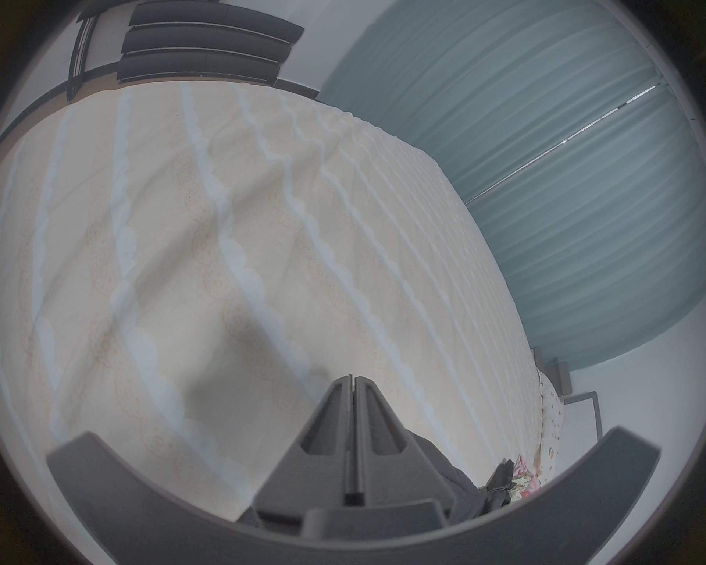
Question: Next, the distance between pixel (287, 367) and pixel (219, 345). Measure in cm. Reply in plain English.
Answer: ~4.4 centimeters

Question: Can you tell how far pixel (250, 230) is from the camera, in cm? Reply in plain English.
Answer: The camera is 12.9 centimeters from pixel (250, 230).

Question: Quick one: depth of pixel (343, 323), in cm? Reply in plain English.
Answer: Looks like 15.1 centimeters.

